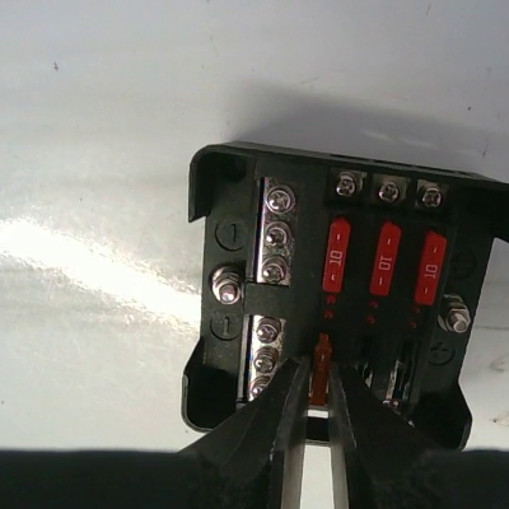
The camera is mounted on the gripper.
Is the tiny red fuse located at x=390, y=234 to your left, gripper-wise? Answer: no
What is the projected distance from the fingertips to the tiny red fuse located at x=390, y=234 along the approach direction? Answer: 21 millimeters
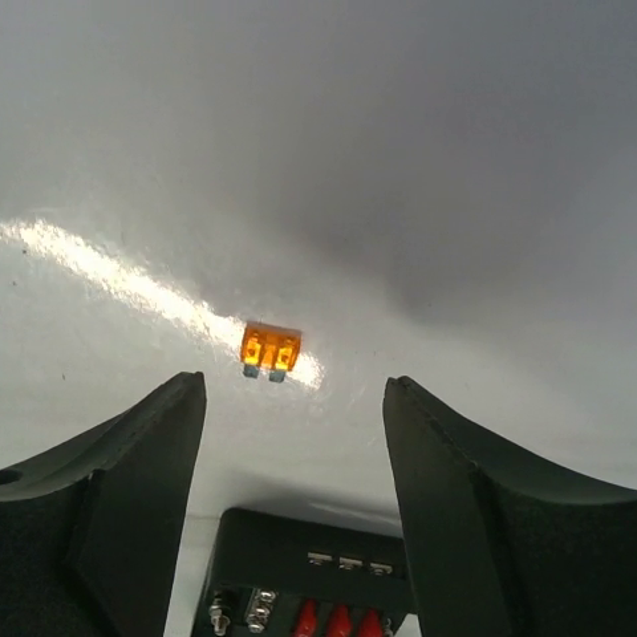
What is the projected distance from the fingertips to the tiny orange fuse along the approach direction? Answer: 21 millimeters
